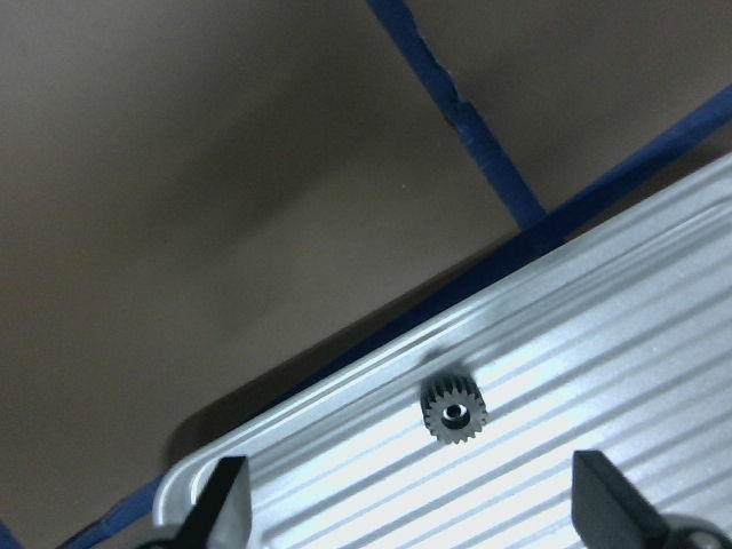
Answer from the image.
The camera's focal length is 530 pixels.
(1) In the robot's view, is the small black toothed bearing gear wider than 0.0098 metres? Yes or no?
Solution: yes
(2) Measured from the camera's view, what's the offset of the ribbed metal tray at (598, 348) from the small black toothed bearing gear at (453, 406) in left/right, up/down and forward/back?
Solution: 0.051 metres to the right, 0.020 metres up and 0.001 metres forward
